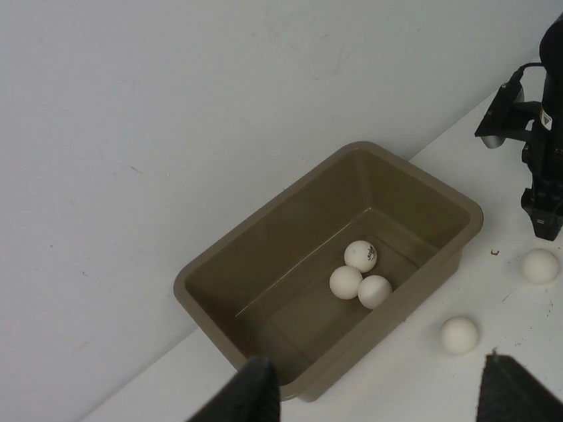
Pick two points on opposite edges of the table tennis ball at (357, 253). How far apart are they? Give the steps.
True size ≈ 4.0 cm
Edges: (346, 248), (376, 262)
Size in pixels = sqrt((376 - 346)^2 + (262 - 248)^2) = 33 px
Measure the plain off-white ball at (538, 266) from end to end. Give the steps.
True size ≈ 4.0 cm
Edges: (521, 266), (559, 266)
Size in pixels = 559 - 521 = 38 px
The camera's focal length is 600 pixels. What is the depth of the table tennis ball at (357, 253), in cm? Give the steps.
Depth = focal length * true size / size in pixels = 600 * 4.0 / 33 = 72.7 cm
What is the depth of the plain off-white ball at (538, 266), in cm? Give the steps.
Depth = focal length * true size / size in pixels = 600 * 4.0 / 38 = 63.2 cm
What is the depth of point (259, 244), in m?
0.717
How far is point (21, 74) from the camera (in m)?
0.481
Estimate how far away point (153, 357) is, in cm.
73.0
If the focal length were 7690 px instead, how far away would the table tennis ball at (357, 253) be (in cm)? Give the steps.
Depth = focal length * true size / size in pixels = 7690 * 4.0 / 33 = 932.1 cm
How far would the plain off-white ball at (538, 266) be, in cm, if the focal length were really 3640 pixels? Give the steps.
Depth = focal length * true size / size in pixels = 3640 * 4.0 / 38 = 383.2 cm
